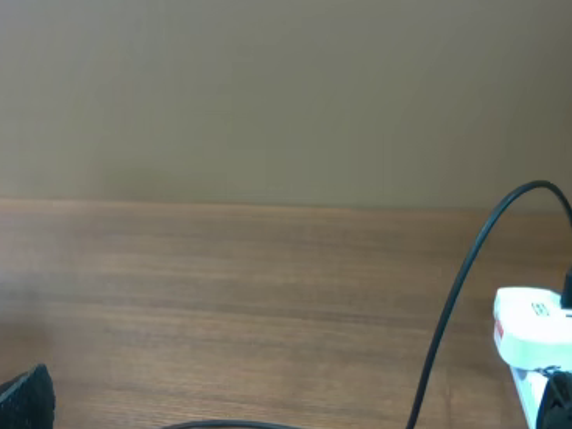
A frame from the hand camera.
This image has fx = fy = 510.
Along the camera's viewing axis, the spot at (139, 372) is 0.37 m out.
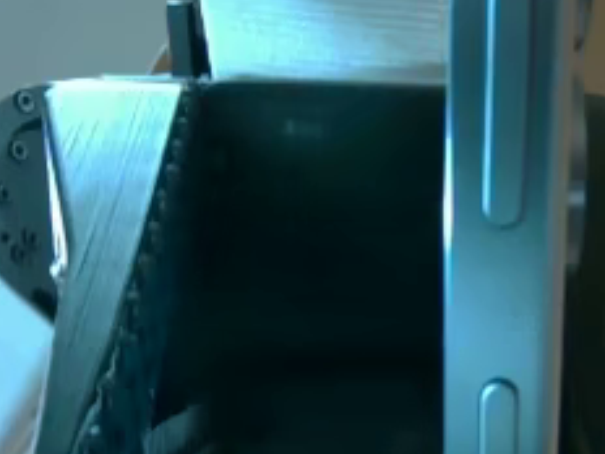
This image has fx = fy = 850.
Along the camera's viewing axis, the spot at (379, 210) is 0.14 m out.
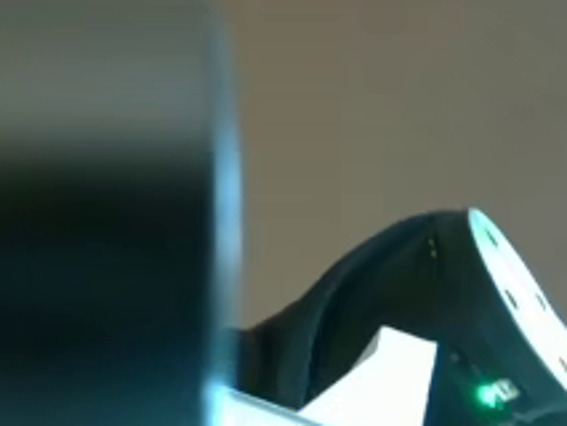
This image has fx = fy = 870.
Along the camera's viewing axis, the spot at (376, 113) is 0.95 m out.
